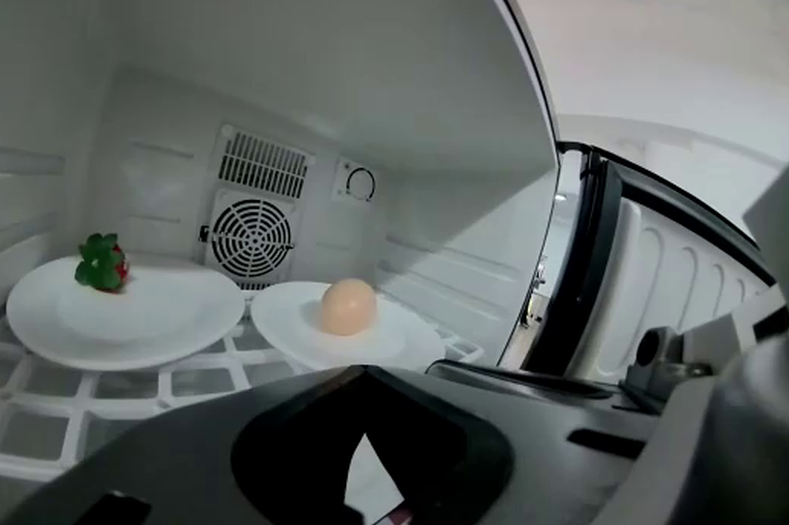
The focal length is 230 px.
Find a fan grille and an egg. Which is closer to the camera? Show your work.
Fan grille: at (251, 235), depth ≈ 20.8 cm
Egg: at (350, 304), depth ≈ 15.7 cm
Depths: 15.7 < 20.8
Answer: egg
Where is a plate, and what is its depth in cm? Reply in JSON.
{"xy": [173, 309], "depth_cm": 11.8}
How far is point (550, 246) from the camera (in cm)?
17.9
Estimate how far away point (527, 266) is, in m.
0.188
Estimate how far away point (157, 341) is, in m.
0.083
